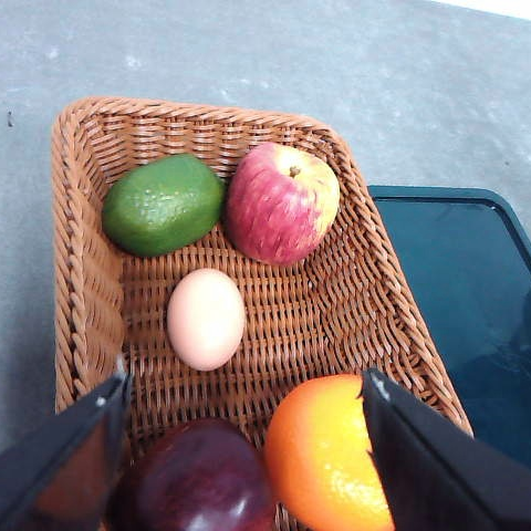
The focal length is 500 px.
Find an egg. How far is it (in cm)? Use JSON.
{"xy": [206, 319], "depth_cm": 27.0}
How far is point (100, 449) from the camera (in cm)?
10.3
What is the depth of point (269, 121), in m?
0.351
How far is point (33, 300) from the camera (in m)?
0.299
